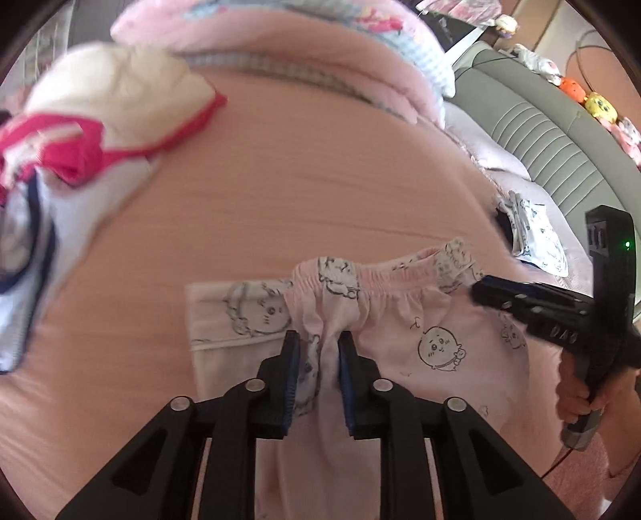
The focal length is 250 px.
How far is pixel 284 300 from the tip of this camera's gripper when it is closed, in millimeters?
27

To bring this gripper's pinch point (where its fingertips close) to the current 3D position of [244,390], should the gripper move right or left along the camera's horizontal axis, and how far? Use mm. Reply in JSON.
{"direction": "left", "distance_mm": 24}

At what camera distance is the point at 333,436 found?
0.112 meters

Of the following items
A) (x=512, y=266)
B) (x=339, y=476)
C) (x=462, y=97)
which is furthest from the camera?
(x=462, y=97)

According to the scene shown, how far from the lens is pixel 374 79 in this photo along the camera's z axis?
47.8 centimetres

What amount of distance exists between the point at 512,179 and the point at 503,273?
22.60 inches

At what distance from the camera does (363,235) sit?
0.725 feet

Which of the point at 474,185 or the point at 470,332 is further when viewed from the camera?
the point at 474,185

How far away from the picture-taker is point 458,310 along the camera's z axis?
7.27 inches

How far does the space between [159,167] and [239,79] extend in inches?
15.23

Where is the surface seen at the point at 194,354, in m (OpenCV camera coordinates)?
(-0.062, 0.041, 0.110)

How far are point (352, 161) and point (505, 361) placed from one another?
289 mm

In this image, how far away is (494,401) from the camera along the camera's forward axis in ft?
0.489

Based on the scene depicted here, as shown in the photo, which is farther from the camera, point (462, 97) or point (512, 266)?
point (462, 97)

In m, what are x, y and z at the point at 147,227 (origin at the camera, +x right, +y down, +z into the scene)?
(-0.128, -0.035, 0.154)

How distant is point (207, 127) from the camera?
0.825ft

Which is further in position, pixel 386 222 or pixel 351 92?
pixel 351 92

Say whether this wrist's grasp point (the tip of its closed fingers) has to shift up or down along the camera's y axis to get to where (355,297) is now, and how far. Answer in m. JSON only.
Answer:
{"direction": "up", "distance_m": 0.022}

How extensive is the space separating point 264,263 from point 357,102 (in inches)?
22.06

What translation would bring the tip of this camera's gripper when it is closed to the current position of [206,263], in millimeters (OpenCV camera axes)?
(-74, -42, 25)

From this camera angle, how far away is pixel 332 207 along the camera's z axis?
0.751 ft

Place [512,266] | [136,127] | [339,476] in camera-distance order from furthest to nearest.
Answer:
[512,266]
[136,127]
[339,476]

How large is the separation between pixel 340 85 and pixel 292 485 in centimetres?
73.7

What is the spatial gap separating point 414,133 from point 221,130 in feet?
1.516

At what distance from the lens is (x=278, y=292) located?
0.444 feet

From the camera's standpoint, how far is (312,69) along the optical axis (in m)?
0.469

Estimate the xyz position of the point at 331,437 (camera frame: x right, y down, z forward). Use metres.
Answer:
(0.008, 0.087, 0.111)
